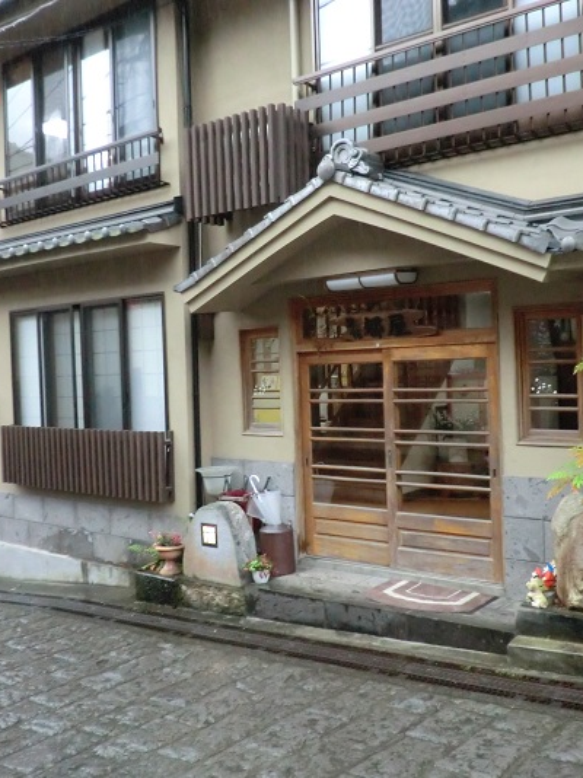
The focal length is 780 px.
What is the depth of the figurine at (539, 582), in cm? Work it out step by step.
Edge pixels: (545, 563), (544, 608)
Physical size ~ 27.8 cm
Apparent size = sqrt((545 - 544)**2 + (608 - 563)**2) = 45 px
Depth = focal length * physical size / apparent size = 780 * 27.8 / 45 = 481.9 cm
